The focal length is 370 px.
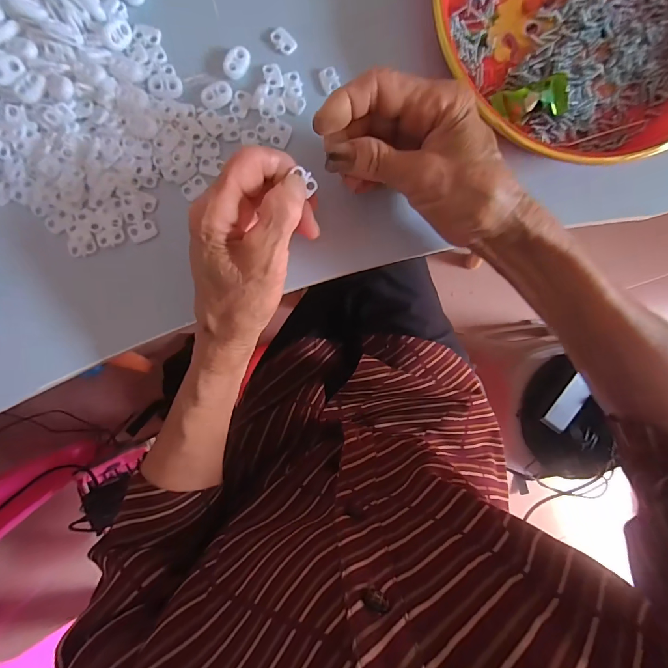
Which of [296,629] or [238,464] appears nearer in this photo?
[296,629]

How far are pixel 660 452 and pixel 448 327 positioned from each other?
9.44 inches

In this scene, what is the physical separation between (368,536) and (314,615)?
0.063 m

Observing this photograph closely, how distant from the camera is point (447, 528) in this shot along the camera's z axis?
24.5 cm

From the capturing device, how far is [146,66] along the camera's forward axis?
10.01 inches

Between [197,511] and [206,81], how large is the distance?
12.13 inches

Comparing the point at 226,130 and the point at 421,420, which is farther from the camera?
the point at 421,420

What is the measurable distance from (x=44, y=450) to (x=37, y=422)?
0.068 metres

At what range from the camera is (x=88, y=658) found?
0.217 metres

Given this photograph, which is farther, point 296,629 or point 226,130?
point 226,130

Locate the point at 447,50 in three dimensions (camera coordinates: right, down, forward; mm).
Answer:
(74, -186, 243)

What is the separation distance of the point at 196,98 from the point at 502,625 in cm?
36.0

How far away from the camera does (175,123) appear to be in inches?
10.05

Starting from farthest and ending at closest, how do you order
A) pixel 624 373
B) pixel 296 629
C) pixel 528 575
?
pixel 624 373 > pixel 528 575 > pixel 296 629

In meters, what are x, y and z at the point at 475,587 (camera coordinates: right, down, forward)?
(0.077, 0.137, 0.201)

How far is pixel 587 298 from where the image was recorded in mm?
220

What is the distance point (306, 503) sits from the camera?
29.5 cm

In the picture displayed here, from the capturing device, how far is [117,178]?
0.250 m

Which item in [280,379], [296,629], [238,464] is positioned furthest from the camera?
[280,379]

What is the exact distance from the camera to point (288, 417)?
372 millimetres

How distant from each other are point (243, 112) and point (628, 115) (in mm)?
278

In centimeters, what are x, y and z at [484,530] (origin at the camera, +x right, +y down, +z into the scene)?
(9.8, 12.9, 24.2)

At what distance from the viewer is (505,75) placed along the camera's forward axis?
0.266 m
